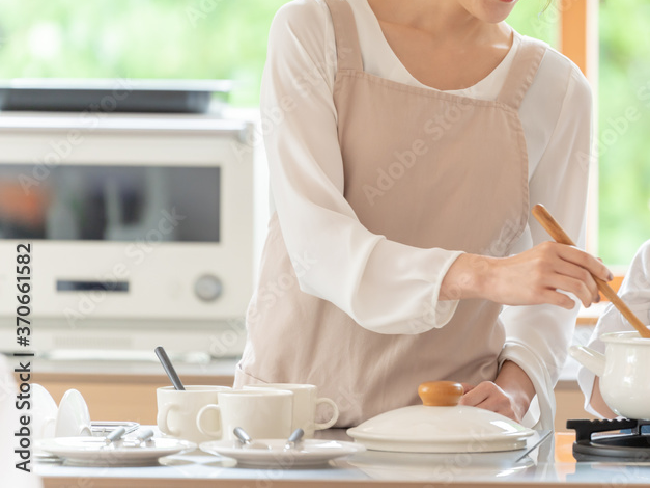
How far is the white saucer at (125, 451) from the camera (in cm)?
274.4
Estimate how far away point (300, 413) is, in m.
2.92
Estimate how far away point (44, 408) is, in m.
2.93
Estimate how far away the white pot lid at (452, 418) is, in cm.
283.7
